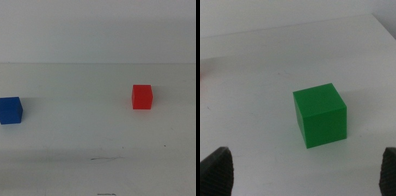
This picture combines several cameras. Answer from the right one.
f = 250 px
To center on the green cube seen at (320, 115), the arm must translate right.
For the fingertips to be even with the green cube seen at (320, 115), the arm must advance 14 centimeters.
